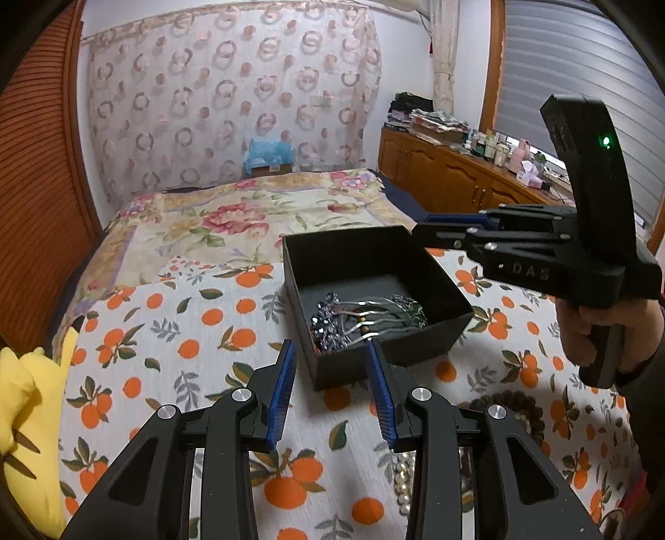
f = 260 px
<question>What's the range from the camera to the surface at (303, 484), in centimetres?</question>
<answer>12.8 cm</answer>
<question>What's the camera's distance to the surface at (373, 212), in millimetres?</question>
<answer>1059 mm</answer>
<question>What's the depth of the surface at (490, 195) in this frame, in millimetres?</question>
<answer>1188 mm</answer>
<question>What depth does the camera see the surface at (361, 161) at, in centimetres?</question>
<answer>204.0 cm</answer>
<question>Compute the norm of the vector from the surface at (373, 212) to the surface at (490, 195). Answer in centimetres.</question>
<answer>75.6 cm</answer>
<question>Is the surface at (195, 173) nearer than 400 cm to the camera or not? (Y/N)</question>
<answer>Y</answer>
